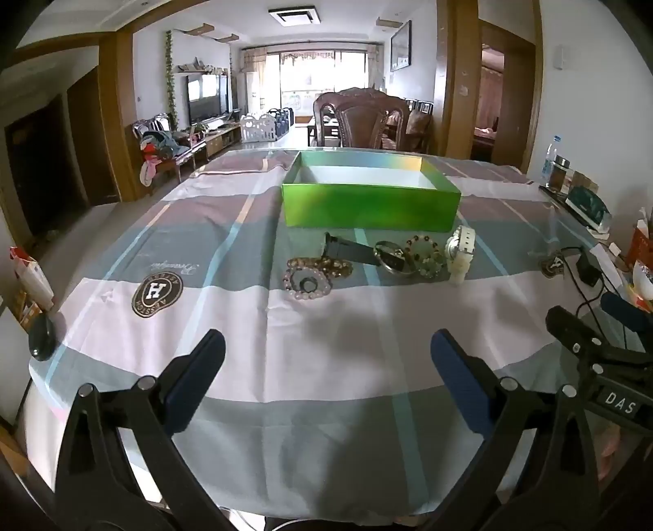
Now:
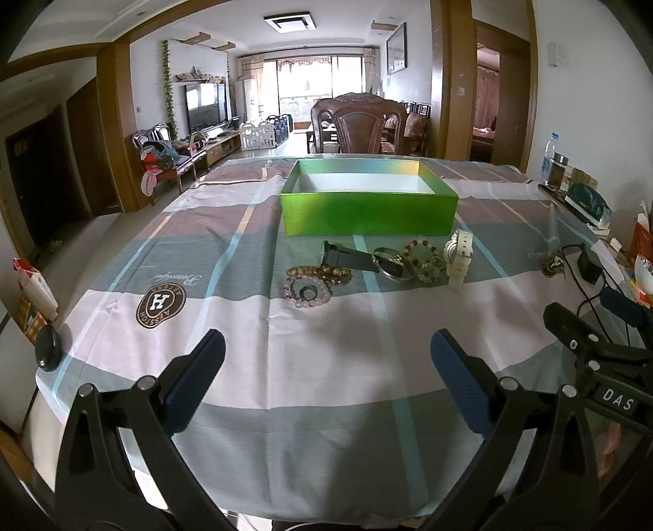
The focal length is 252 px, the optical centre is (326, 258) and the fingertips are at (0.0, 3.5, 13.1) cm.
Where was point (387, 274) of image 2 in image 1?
[389, 267]
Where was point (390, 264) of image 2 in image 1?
[391, 258]
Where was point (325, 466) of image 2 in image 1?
[322, 462]
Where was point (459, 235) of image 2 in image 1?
[461, 232]
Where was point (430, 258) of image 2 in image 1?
[432, 253]
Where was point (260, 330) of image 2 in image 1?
[259, 321]
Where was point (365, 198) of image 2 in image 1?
[366, 192]
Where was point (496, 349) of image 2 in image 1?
[496, 347]
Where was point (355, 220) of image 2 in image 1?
[357, 213]
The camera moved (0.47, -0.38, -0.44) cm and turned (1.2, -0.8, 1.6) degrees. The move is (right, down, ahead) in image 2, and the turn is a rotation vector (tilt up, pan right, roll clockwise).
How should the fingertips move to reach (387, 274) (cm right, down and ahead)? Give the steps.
In image 1: (389, 267)
Lens distortion: small
Without the rotation = (389, 267) rotated by (-1.2, 0.8, -1.6) degrees = (393, 271)
Shift in x = 393 - 387 = 6 px, too small to triangulate
Estimated depth: about 30.2 cm
Right of the camera: about 7.5 cm
Down from the camera: about 1.9 cm
From the fingertips = (right, down, depth) - fingertips = (7.5, 1.9, 30.2) - (0.0, 3.5, 13.1) = (7.5, -1.6, 17.1) cm
If I closed now, would that point be between the fingertips? no
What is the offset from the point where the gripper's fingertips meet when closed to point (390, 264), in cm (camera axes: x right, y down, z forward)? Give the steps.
In image 1: (391, 258)
Lens distortion: small
Without the rotation = (391, 258) rotated by (-1.2, 0.8, -1.6) degrees = (395, 261)
Shift in x = 395 - 390 = 5 px, too small to triangulate
Estimated depth: about 30.2 cm
Right of the camera = (x - centre x) * depth / focal length = (390 - 326) * 30.2 / 252 = 7.7 cm
Down from the camera = (y - centre y) * depth / focal length = (264 - 258) * 30.2 / 252 = 0.7 cm
From the fingertips = (right, down, depth) - fingertips = (7.7, 0.7, 30.2) - (0.0, 3.5, 13.1) = (7.7, -2.8, 17.1) cm
If I closed now, would that point be between the fingertips? no
